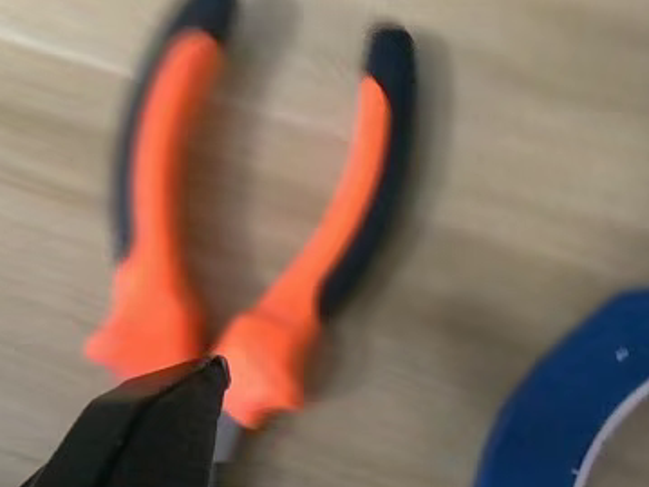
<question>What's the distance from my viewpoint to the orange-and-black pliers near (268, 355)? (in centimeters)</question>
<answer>14.9</answer>
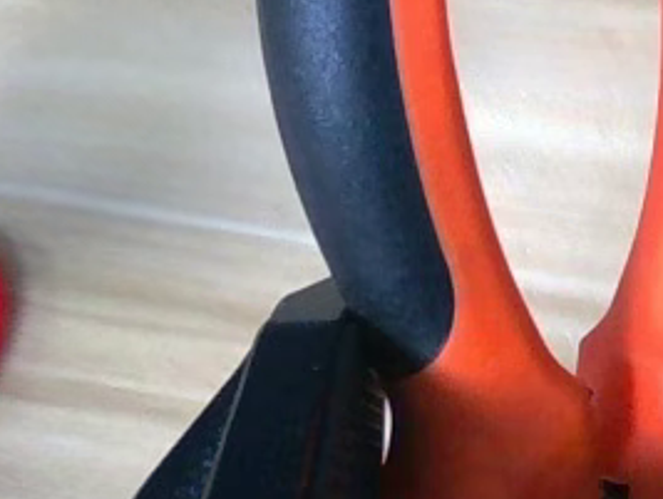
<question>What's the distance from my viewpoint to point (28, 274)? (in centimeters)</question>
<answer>28.2</answer>
